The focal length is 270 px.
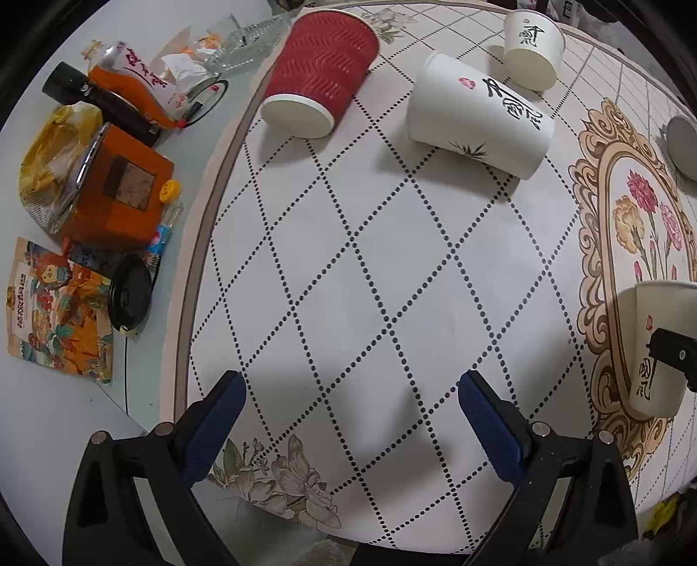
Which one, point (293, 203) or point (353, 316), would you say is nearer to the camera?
point (353, 316)

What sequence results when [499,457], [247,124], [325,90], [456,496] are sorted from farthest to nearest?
1. [247,124]
2. [325,90]
3. [456,496]
4. [499,457]

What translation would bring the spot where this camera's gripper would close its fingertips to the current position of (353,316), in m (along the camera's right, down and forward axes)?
(0.003, -0.021, 0.040)

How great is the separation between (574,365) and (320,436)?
181 millimetres

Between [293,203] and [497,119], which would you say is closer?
[497,119]

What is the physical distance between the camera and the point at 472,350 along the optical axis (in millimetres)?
148

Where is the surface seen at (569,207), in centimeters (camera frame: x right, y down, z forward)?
(16.0, -6.4, 13.9)

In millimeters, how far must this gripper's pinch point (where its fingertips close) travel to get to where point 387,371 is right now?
40

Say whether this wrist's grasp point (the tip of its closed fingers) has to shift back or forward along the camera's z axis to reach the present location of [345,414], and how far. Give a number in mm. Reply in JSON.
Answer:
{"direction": "forward", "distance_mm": 32}

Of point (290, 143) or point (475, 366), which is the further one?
point (290, 143)

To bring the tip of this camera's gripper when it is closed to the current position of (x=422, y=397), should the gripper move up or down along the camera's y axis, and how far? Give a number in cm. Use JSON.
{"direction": "down", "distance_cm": 2.8}

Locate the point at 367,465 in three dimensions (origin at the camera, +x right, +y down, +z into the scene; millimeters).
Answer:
(12, 115, 153)

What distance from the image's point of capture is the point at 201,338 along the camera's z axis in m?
0.20

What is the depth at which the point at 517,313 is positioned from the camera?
143mm

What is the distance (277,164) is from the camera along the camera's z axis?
205 millimetres

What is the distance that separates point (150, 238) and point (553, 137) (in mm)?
410

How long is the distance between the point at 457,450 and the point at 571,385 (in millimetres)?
89

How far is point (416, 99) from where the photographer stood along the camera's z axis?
0.12 meters

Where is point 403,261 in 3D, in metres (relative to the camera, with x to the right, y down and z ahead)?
(0.034, -0.022, 0.167)

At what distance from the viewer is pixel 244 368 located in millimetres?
187

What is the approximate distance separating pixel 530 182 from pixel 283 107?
0.614ft

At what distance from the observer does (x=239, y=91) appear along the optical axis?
254 mm

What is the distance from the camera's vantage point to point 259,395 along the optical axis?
0.18m

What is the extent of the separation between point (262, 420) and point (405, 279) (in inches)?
5.69

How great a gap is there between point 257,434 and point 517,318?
20.2cm

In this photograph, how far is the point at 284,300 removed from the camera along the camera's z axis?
0.18m

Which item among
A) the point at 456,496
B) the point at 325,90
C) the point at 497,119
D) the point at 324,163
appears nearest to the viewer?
the point at 497,119
